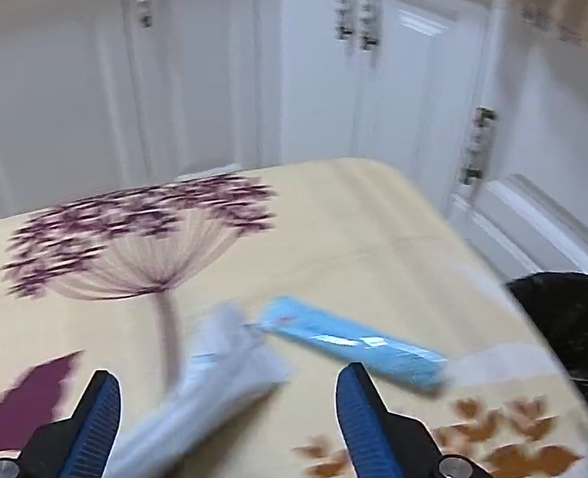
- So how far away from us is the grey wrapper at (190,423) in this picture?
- ~14.6 centimetres.
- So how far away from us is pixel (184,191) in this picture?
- ~29.8 centimetres.
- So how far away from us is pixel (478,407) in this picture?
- ~18.6 centimetres.
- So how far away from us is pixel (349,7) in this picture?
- ~75.1 centimetres.
